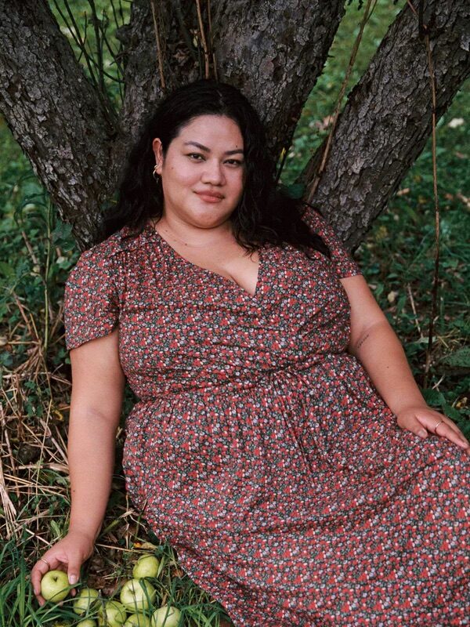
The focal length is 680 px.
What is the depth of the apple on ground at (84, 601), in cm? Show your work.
Opposite edges: (92, 588), (77, 614)
True size: about 9.9 cm
Size in pixels = sqrt((92 - 77)^2 + (614 - 588)^2) = 30 px
Depth = focal length * true size / size in pixels = 680 * 9.9 / 30 = 224.4 cm
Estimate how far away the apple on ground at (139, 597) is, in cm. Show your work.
Opposite edges: (119, 595), (155, 595)
True size: about 12.1 cm
Size in pixels = 155 - 119 = 36 px
Depth = focal length * true size / size in pixels = 680 * 12.1 / 36 = 228.6 cm
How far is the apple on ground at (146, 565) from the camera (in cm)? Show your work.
Opposite edges: (133, 568), (159, 568)
True size: about 9.5 cm
Size in pixels = 159 - 133 = 26 px
Depth = focal length * true size / size in pixels = 680 * 9.5 / 26 = 248.5 cm
